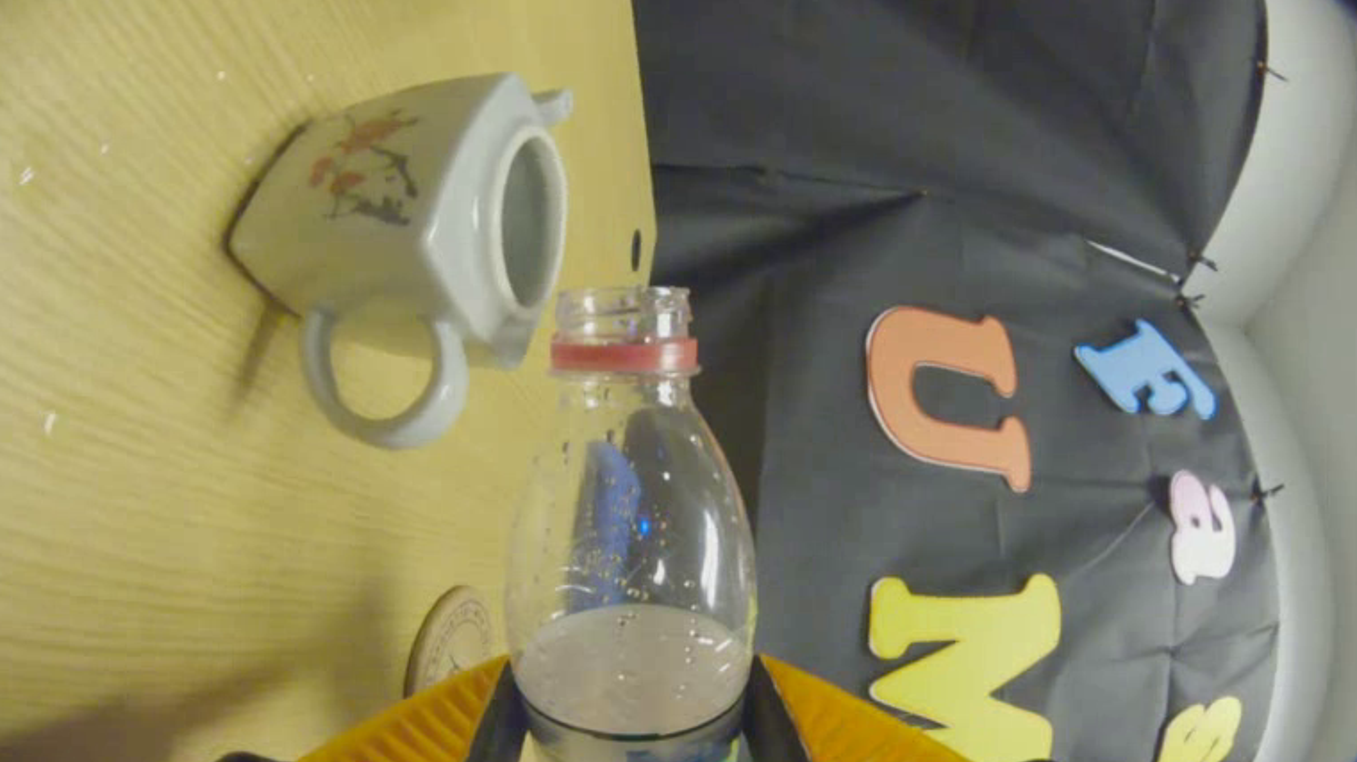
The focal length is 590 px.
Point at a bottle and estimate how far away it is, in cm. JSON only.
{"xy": [629, 557], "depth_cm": 10.5}
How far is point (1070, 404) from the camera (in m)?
0.70
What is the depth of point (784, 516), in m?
0.66
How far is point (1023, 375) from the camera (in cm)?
71.7
